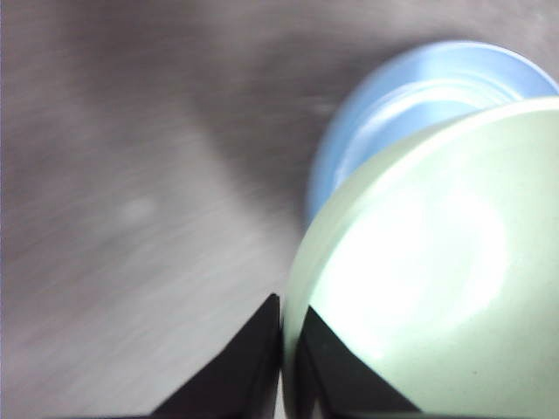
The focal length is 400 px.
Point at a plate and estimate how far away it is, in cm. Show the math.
Pixel: (410, 105)
Endpoints: (315, 159), (518, 55)
Apparent span = √((518 − 315)² + (159 − 55)²) = 228 px
Physical span ≈ 14.1 cm
Distance from the camera = focal length × physical span ÷ apparent span = 400 × 14.1 ÷ 228 = 24.7 cm
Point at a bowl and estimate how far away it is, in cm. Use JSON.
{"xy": [437, 271], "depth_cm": 15.3}
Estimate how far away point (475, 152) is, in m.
0.125
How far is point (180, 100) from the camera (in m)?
0.225
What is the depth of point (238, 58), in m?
0.230
